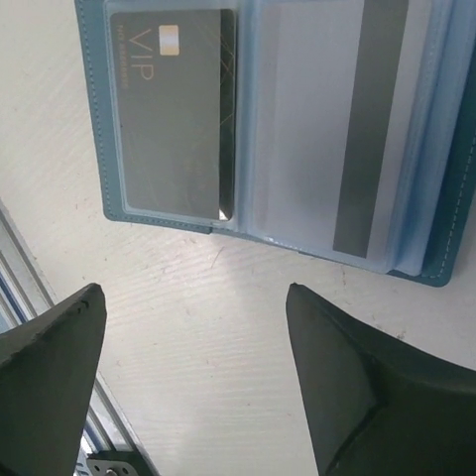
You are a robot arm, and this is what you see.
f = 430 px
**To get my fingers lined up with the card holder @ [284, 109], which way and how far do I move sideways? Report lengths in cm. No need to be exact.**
3cm right

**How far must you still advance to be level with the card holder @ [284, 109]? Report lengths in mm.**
approx. 54mm

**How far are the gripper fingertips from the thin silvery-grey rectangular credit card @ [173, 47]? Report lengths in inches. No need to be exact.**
approx. 4in

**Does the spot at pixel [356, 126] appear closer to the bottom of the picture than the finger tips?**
no

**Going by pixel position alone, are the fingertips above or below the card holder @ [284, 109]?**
below

